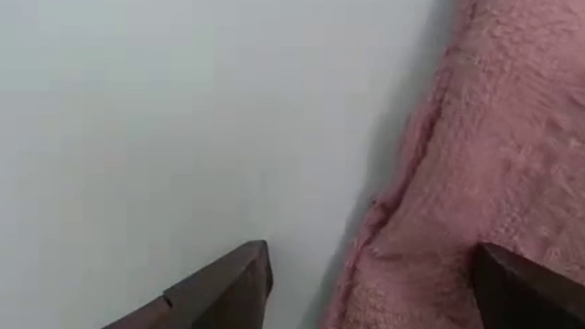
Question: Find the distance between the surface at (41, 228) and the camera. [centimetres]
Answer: About 11.9 centimetres.

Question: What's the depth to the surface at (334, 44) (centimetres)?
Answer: I'd say 12.7 centimetres.

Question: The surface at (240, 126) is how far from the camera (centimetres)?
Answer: Its depth is about 12.4 centimetres.

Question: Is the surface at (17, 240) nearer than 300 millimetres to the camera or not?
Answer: Yes

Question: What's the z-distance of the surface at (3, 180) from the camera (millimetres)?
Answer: Somewhere near 121 millimetres.

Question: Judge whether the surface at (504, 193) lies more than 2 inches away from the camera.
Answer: Yes

